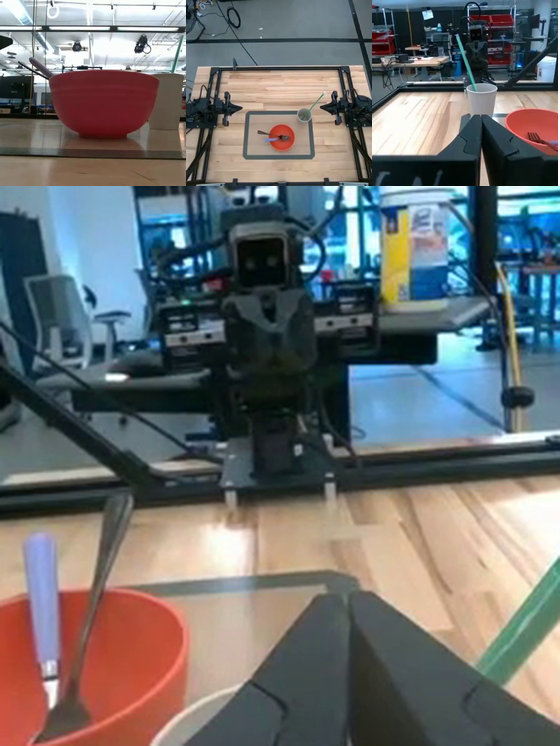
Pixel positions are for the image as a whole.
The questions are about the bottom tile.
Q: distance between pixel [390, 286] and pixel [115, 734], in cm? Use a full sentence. The estimated distance from pixel [115, 734] to pixel [390, 286] is 95.1 centimetres.
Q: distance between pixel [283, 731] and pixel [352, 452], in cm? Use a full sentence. The estimated distance from pixel [352, 452] to pixel [283, 731] is 76.5 centimetres.
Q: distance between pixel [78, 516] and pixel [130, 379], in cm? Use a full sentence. The estimated distance from pixel [130, 379] to pixel [78, 516] is 50.9 centimetres.
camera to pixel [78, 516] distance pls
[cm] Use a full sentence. Seen from the camera, pixel [78, 516] lies at a depth of 74.7 centimetres.
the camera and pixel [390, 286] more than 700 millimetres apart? Yes.
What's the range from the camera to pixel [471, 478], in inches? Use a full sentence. The camera is separated from pixel [471, 478] by 30.1 inches.
